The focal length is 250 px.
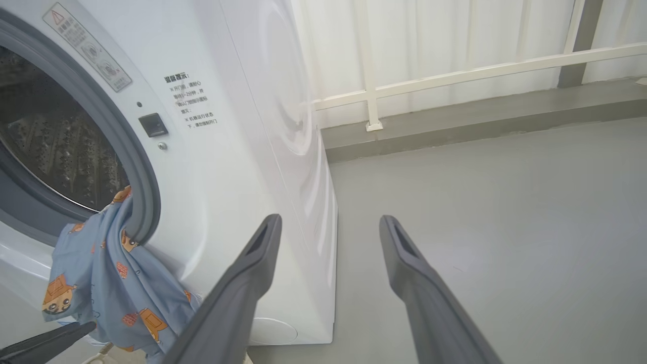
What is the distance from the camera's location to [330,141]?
3.678 feet

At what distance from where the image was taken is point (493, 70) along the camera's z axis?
3.188 ft

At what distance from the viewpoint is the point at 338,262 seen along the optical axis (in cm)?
65.4

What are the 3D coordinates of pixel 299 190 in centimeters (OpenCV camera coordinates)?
(-3.6, -1.7, 39.4)

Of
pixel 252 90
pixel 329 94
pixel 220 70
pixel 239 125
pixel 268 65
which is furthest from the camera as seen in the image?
pixel 329 94

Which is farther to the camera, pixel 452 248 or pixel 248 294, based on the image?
pixel 452 248

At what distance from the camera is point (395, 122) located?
1.14 m

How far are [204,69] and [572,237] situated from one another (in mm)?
780

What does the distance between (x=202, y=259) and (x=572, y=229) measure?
787mm

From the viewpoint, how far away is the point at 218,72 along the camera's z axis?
0.666 feet

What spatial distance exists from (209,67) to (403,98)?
110.6cm

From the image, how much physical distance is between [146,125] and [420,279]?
11.45 inches

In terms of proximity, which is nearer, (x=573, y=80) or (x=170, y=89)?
(x=170, y=89)

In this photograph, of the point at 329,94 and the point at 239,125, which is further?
the point at 329,94

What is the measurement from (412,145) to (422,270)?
104.5 centimetres

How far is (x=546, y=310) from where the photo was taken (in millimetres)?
444

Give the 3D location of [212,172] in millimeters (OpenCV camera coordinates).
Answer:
(-114, -30, 256)

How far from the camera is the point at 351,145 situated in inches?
41.73

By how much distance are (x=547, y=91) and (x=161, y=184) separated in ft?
4.89

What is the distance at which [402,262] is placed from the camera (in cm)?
7.9

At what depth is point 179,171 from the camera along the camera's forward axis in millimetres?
280

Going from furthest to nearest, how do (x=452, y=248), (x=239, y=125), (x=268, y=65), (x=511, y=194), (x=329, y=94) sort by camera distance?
(x=329, y=94), (x=511, y=194), (x=452, y=248), (x=268, y=65), (x=239, y=125)

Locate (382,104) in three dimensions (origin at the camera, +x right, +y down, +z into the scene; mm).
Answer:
(281, -454, 1157)
